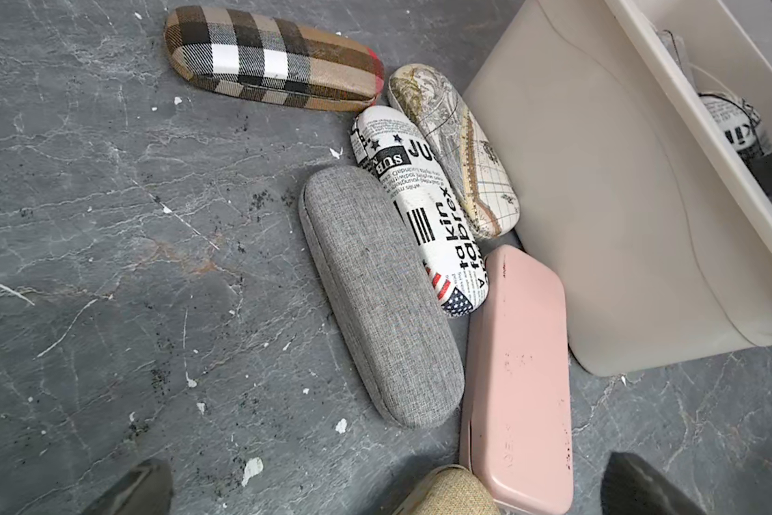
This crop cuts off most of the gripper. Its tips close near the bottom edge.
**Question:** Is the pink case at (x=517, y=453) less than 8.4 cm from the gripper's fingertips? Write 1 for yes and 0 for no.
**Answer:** 0

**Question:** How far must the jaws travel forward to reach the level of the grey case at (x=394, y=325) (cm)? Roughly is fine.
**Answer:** 15

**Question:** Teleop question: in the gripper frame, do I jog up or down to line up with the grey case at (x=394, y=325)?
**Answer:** down

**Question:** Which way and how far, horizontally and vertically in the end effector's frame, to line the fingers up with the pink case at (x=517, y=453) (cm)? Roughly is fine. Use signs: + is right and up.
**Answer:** [8, -14]

